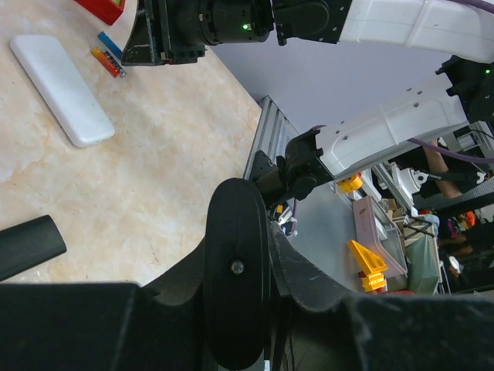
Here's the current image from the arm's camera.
Q: How long is the remote, measured along its longest visible side?
A: About 0.135 meters, I think.
Q: Work out how far the remote is from the camera's viewpoint.
A: The camera is 0.360 meters from the remote.
